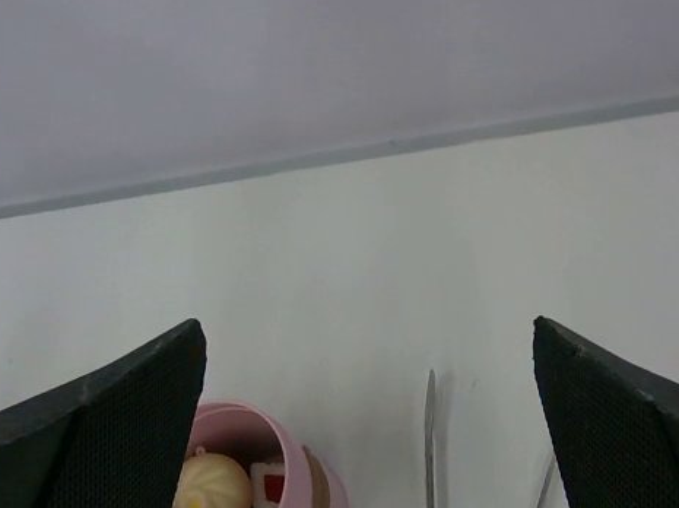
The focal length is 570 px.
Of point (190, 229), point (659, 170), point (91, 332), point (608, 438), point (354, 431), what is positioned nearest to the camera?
point (608, 438)

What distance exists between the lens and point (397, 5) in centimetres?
52.9

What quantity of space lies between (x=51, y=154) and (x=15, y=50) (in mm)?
146

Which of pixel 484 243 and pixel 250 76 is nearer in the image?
pixel 484 243

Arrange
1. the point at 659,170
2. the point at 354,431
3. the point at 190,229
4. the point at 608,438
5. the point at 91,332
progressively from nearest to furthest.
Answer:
1. the point at 608,438
2. the point at 354,431
3. the point at 659,170
4. the point at 91,332
5. the point at 190,229

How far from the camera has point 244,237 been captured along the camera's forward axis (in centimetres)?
64.2

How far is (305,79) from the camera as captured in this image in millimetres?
601

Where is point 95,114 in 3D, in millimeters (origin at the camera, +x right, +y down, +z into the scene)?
(-269, -155, 645)

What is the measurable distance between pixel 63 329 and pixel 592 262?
55.4cm

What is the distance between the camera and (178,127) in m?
0.660

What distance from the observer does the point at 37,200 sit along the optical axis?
0.761 metres

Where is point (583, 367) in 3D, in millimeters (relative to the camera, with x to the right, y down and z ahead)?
(49, 23, 111)

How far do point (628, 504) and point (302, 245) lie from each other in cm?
53.4

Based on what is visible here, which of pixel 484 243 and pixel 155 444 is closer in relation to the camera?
pixel 155 444

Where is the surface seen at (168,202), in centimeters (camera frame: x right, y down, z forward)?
(-20.5, -6.3, 70.1)

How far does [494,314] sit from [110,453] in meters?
0.461

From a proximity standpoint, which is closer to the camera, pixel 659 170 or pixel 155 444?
pixel 155 444

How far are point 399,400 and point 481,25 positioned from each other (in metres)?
0.363

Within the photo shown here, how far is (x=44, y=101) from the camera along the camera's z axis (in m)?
0.630

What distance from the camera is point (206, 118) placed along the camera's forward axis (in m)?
0.649

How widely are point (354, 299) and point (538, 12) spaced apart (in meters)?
0.328

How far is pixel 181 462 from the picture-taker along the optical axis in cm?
13.3

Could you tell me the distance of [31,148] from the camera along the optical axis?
68.7 cm
